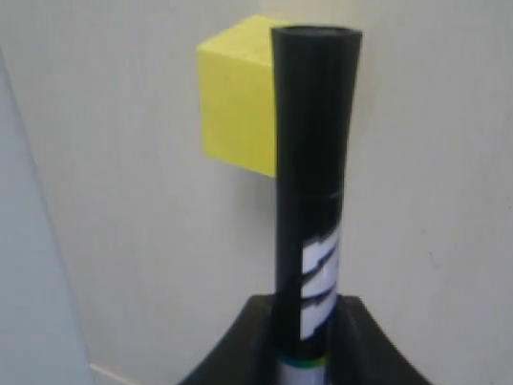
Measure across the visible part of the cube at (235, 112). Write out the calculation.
Actual span ≈ 7.5 cm
Opposite edges: (231, 163), (244, 19)
Span in pixels = √((244 - 231)² + (163 - 19)²) = 145 px
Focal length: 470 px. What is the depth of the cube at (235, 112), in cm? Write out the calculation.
Distance = focal length × actual span / span in pixels = 470 × 7.5 / 145 = 24.3 cm
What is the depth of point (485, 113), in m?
0.241
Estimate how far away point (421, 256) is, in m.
0.310
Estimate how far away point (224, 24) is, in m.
0.271
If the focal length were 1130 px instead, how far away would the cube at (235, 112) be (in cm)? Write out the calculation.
Distance = focal length × actual span / span in pixels = 1130 × 7.5 / 145 = 58.4 cm
